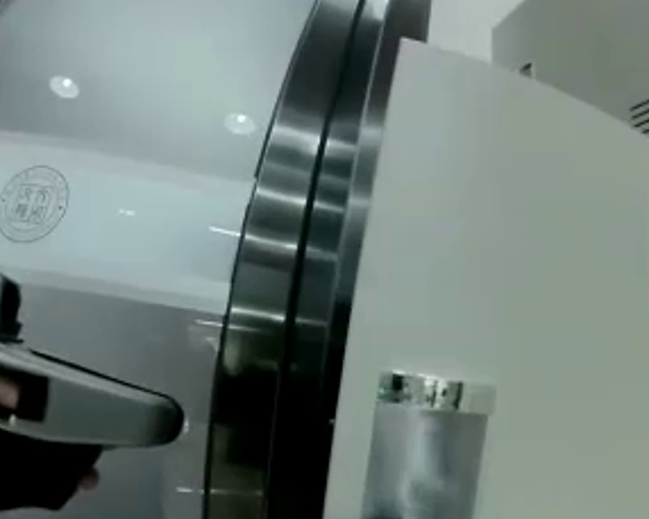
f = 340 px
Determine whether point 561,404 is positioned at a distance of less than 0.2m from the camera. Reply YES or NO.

YES

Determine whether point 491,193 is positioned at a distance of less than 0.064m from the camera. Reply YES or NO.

NO

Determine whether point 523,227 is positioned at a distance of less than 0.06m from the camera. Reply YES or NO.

NO

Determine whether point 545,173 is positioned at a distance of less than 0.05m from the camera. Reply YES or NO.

NO

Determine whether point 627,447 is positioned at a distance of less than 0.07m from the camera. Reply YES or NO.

NO

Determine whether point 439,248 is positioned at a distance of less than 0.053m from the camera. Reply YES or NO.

NO

